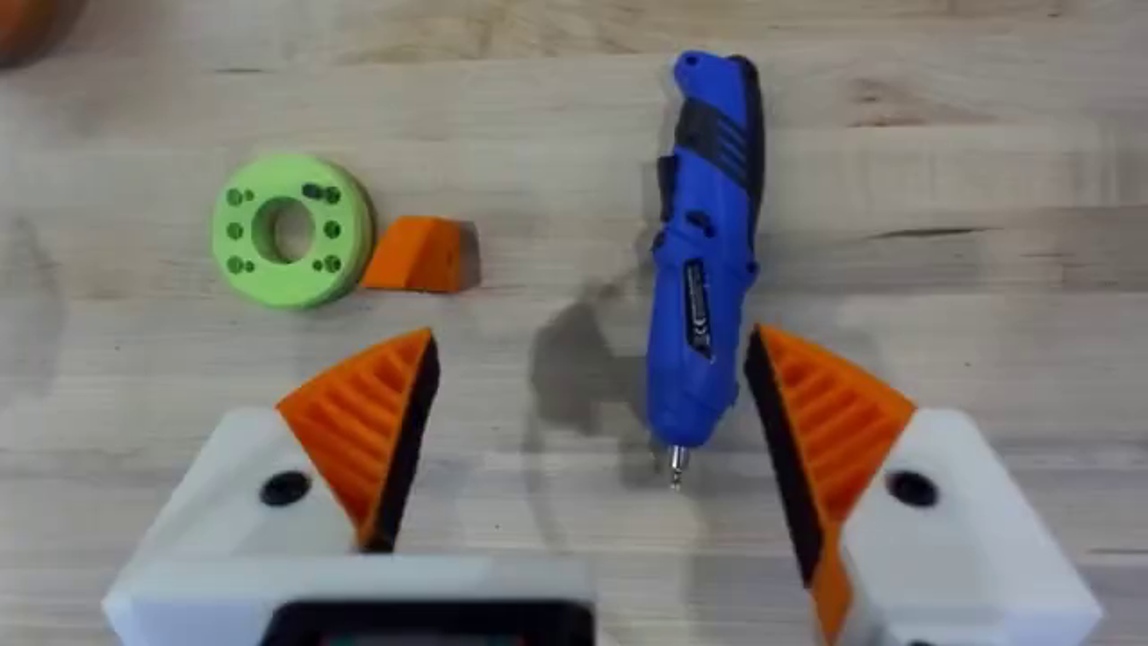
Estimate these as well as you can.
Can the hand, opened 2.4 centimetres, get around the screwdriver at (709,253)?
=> No
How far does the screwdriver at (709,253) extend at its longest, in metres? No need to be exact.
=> Maybe 0.20 metres.
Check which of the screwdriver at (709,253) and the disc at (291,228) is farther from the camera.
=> I'd go with the disc.
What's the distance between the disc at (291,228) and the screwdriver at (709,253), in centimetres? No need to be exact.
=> They're about 24 centimetres apart.
